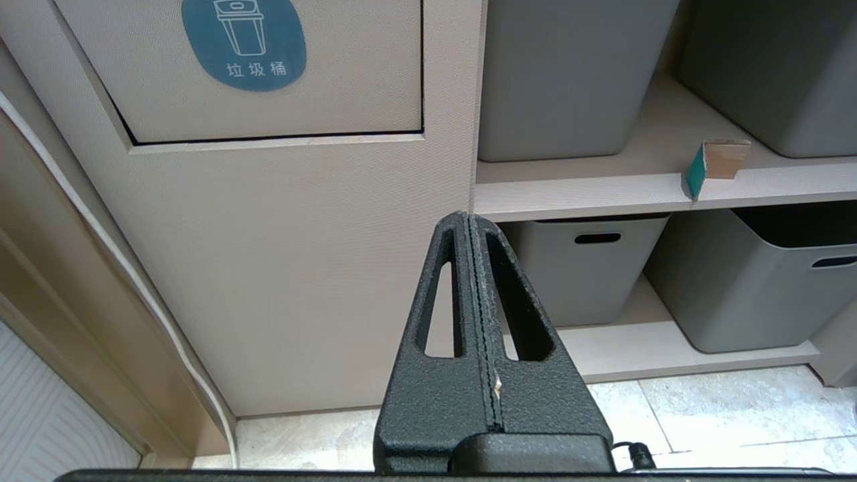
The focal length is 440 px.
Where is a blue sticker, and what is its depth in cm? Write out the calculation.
Pixel: (245, 32)
Opposite edges: (191, 45), (304, 45)
Span in pixels = 304 - 191 = 113 px
Physical span: about 9.8 cm
Depth = focal length * physical span / span in pixels = 440 * 9.8 / 113 = 38.2 cm
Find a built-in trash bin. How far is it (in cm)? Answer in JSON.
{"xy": [751, 268], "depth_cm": 69.2}
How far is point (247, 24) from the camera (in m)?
0.371
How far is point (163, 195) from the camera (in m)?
0.473
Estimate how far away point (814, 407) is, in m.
0.809
